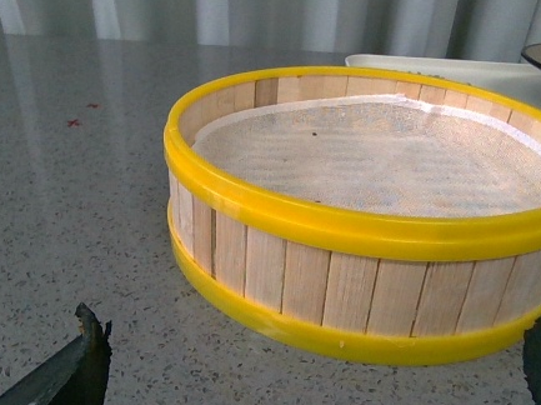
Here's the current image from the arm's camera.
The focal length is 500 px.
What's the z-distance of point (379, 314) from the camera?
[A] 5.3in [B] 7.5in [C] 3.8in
[B] 7.5in
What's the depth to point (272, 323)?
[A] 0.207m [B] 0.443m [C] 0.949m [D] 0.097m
[A] 0.207m
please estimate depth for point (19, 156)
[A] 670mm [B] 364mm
[B] 364mm
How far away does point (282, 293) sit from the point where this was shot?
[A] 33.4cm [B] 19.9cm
[B] 19.9cm
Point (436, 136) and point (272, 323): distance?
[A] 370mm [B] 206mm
[B] 206mm
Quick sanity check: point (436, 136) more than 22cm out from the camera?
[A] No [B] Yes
[B] Yes
